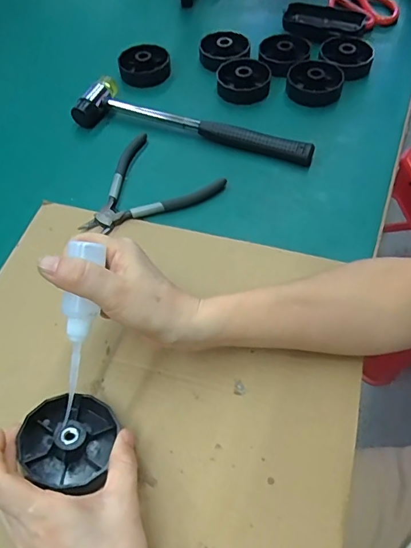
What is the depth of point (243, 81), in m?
0.540
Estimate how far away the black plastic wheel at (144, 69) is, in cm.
57.6
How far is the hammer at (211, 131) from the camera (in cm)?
51.1
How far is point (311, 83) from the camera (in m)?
0.531
